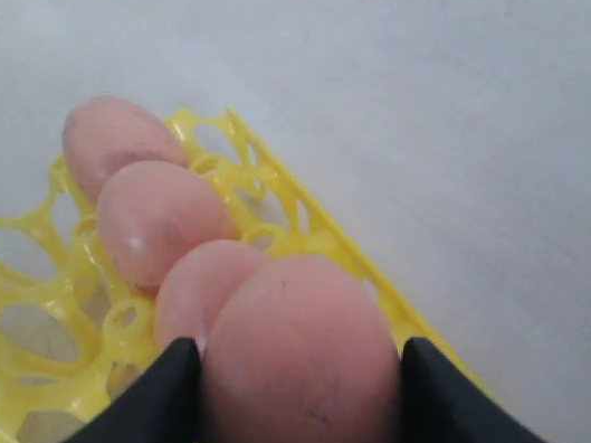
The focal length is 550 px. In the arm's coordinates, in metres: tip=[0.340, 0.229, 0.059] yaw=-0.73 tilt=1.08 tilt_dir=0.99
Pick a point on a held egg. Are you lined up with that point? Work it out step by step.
Held egg: at (302, 399)
Going straight down, the gripper lands at: (303, 377)
Offset right in the picture ≈ 0.006 m
Offset up in the picture ≈ -0.015 m
Picture right, in the arm's axes = (cos(yaw), sin(yaw)) = (cos(-0.73), sin(-0.73)) = (0.745, -0.667)
Picture up, in the arm's axes = (-sin(yaw), cos(yaw)) = (0.667, 0.745)
Move = offset right × picture right + offset up × picture up = 0.006 × (0.745, -0.667) + (-0.015) × (0.667, 0.745) = (-0.006, -0.015) m
New position = tip + move = (0.340, 0.229) + (-0.006, -0.015) = (0.334, 0.214) m
Distance to move = √((-0.006)² + (-0.015)²) = 0.016 m
Lined up (within 0.02 m)? 0.016 < 0.02, so yes
